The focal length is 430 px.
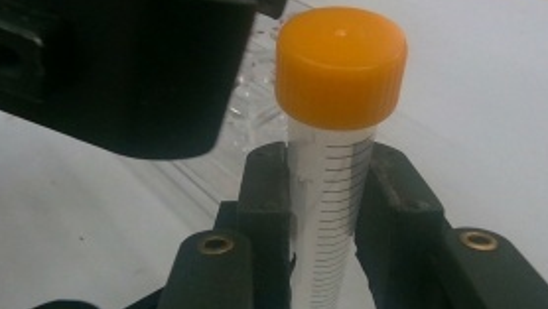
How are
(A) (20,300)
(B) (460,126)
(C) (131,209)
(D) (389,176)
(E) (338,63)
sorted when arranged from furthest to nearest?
(B) (460,126)
(C) (131,209)
(A) (20,300)
(D) (389,176)
(E) (338,63)

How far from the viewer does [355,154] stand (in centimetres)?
7.0

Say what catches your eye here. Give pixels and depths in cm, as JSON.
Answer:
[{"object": "orange cap", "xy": [340, 77], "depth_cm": 5.6}]

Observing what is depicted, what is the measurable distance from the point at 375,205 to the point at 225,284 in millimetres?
33

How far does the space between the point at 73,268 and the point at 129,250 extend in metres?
0.03

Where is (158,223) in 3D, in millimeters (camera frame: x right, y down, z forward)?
(-56, 34, 209)

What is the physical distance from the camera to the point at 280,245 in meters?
0.07

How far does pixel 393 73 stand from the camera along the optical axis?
0.06m

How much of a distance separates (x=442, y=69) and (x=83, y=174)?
0.781 ft

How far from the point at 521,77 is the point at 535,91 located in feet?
0.05

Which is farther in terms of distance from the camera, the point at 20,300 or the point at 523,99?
the point at 523,99

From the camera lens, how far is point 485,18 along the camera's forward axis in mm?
346

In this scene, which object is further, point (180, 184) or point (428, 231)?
point (180, 184)

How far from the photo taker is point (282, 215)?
0.07 metres

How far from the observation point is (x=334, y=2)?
0.37 m

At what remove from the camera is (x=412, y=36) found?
328 millimetres

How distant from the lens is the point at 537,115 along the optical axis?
0.26 meters

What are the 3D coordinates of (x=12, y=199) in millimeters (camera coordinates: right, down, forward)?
(-134, 24, 223)
